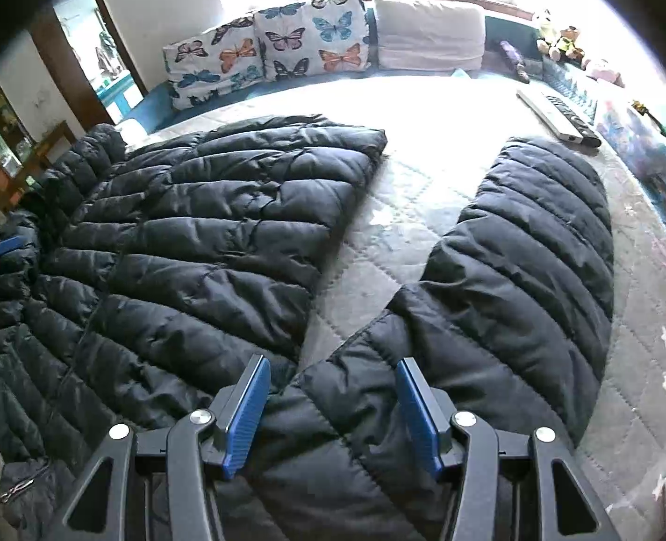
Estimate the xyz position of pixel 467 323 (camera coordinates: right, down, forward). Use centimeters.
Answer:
(6.3, 2.4, 12.3)

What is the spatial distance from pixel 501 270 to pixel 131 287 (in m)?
0.260

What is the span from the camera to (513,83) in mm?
1020

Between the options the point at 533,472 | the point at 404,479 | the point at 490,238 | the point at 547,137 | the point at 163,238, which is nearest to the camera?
the point at 533,472

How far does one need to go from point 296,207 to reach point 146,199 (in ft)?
0.621

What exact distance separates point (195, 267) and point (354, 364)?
0.419 feet

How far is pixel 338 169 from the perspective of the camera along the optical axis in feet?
0.715

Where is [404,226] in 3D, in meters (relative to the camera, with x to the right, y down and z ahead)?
(0.053, -0.033, 0.208)

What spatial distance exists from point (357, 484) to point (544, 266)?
5.86 inches

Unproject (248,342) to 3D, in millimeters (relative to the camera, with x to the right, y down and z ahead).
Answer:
(-48, 41, 154)

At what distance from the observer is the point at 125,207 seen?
0.262 metres

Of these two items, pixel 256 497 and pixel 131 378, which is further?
pixel 131 378

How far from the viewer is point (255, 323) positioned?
15.9 cm

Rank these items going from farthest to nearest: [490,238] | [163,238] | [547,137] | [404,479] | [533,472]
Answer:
[547,137] > [163,238] > [490,238] > [404,479] > [533,472]

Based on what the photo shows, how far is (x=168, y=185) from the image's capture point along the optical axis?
0.844ft

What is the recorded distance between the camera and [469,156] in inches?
9.72

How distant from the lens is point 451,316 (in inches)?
5.06

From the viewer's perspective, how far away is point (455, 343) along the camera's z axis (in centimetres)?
11.9

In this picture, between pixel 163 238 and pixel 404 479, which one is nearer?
pixel 404 479

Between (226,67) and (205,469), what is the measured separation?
70.85 inches

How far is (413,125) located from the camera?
0.937 ft

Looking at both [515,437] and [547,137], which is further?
[547,137]

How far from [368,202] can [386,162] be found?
5.8 cm
